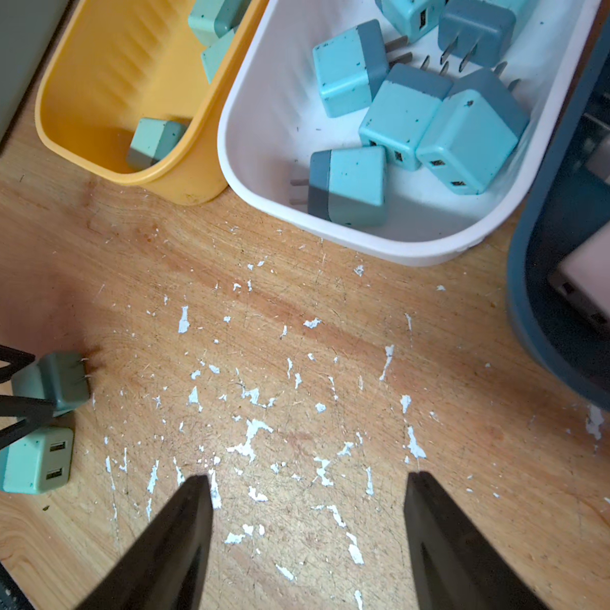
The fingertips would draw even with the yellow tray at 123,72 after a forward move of 29.2 cm.
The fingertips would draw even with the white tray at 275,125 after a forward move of 19.9 cm.
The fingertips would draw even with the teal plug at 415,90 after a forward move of 16.8 cm.
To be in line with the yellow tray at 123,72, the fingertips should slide 16.7 cm to the left.
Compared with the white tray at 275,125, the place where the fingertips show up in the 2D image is lower.
